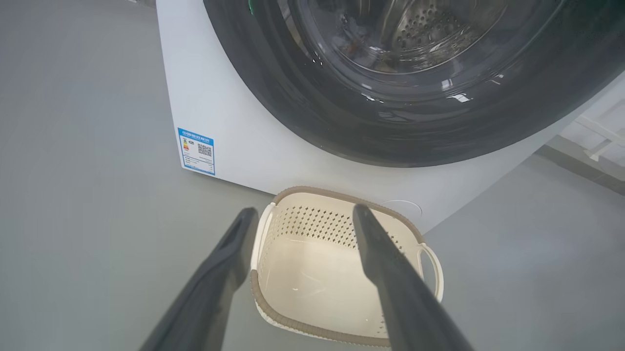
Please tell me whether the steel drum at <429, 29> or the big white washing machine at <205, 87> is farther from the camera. the big white washing machine
